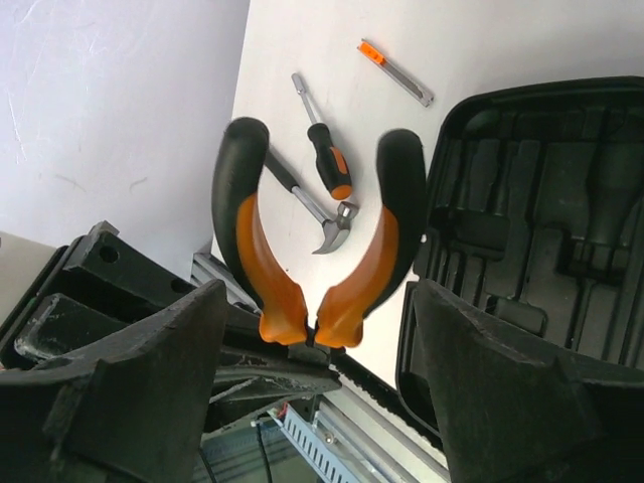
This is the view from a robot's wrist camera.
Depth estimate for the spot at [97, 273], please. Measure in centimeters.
Approx. 16 centimeters
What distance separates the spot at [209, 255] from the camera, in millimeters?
Approx. 747 millimeters
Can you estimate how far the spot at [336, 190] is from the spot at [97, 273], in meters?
Approx. 0.27 meters
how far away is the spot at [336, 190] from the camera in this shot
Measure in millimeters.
Approx. 404 millimeters
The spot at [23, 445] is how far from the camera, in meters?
Approx. 0.05 meters
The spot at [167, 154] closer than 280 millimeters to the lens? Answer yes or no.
No
